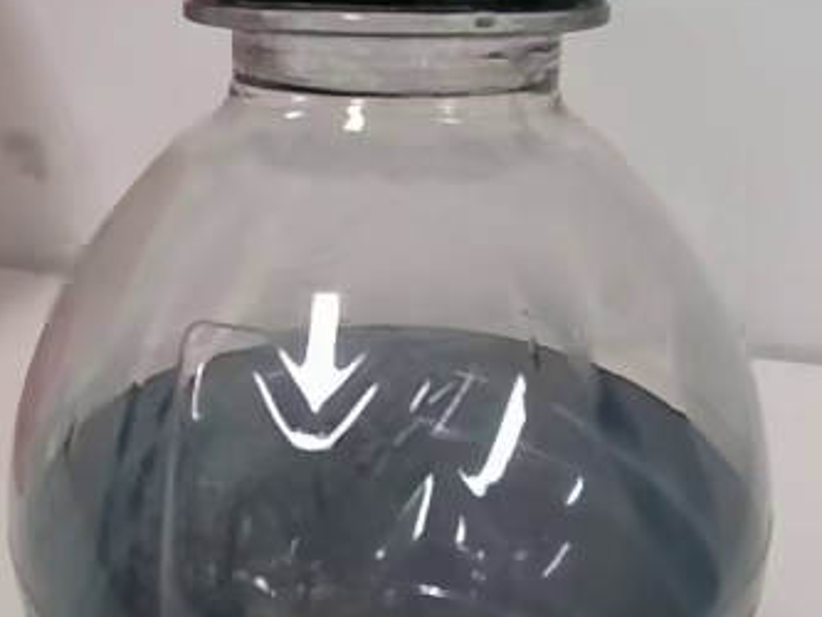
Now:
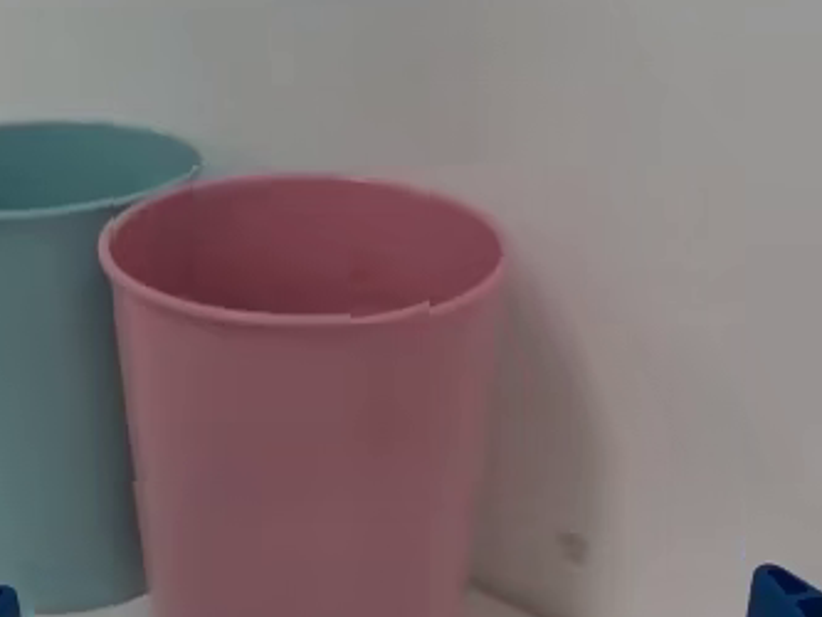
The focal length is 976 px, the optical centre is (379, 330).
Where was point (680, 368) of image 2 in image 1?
out of view
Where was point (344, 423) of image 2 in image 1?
out of view
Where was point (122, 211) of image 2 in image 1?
out of view
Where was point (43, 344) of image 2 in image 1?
out of view
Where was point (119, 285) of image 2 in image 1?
out of view
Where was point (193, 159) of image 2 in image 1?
out of view
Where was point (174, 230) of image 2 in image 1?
out of view
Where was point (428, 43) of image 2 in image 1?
out of view
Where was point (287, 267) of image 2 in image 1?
out of view
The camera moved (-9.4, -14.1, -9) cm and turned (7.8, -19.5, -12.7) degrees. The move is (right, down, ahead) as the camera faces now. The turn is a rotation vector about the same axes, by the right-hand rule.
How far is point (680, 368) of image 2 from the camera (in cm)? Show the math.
Same point in image 1: out of view, so can't triangulate
Depth by eye ≈ 42.5 cm
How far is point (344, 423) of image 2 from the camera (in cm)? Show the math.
Same point in image 1: out of view, so can't triangulate
Depth by eye ≈ 34.5 cm
